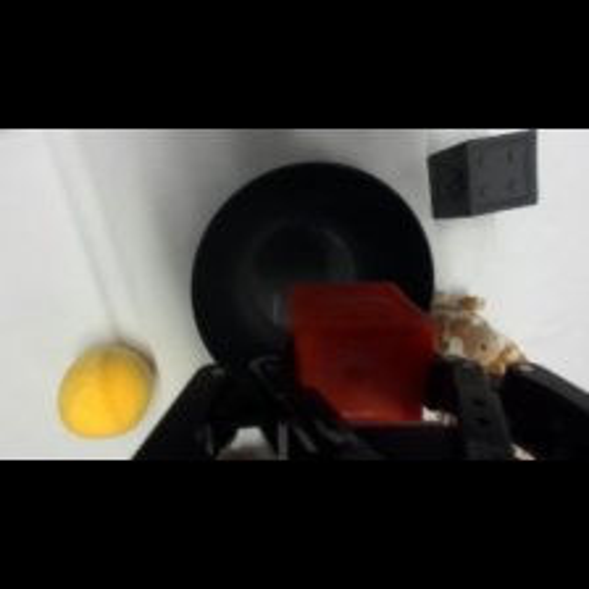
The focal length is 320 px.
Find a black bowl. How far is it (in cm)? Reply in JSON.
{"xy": [308, 224], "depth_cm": 27.8}
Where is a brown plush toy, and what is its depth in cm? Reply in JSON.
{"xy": [464, 332], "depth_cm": 25.7}
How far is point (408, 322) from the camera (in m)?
0.126
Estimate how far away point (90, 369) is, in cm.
23.4
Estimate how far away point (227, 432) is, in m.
0.107
